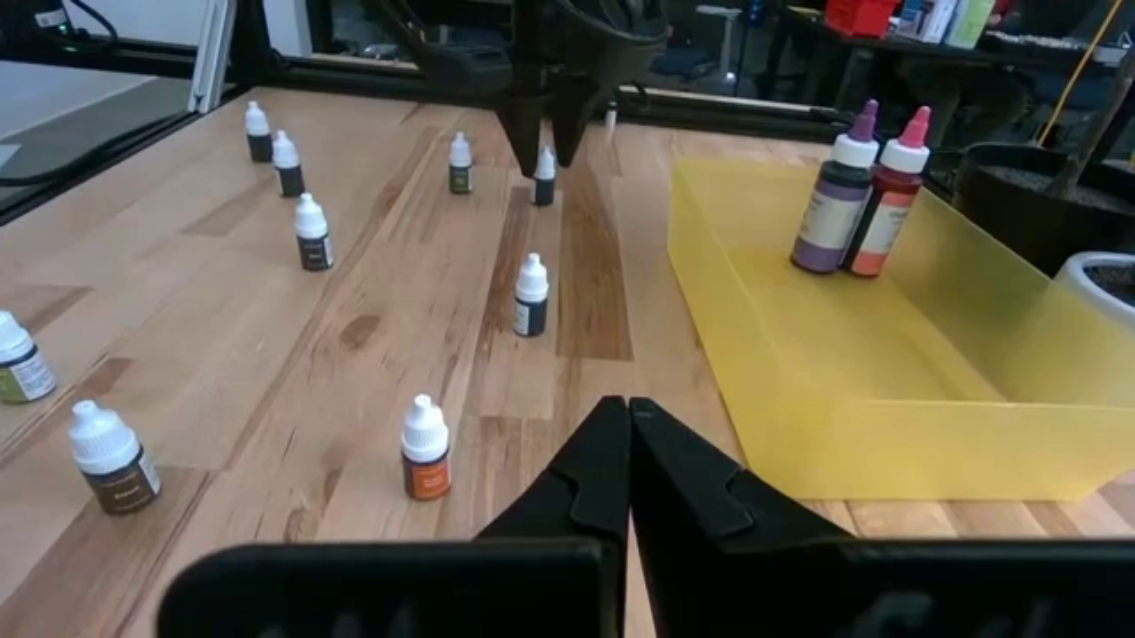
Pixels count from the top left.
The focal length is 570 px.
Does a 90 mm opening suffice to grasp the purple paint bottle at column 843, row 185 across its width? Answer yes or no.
Yes.
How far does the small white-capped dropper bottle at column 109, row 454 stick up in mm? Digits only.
40
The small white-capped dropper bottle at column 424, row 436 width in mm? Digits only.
18
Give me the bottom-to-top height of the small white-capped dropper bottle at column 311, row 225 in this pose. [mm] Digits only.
43
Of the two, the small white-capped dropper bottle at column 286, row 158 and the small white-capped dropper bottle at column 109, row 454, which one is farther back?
small white-capped dropper bottle at column 286, row 158
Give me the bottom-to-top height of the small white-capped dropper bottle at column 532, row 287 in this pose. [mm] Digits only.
44
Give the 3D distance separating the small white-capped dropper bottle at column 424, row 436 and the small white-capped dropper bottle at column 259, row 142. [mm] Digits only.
397
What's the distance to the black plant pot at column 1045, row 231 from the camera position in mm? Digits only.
339
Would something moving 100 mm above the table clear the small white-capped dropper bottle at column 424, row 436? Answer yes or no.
Yes.
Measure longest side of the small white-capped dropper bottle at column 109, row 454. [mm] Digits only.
47
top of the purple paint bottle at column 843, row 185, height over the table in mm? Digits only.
100
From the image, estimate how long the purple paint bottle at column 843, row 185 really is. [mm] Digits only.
125
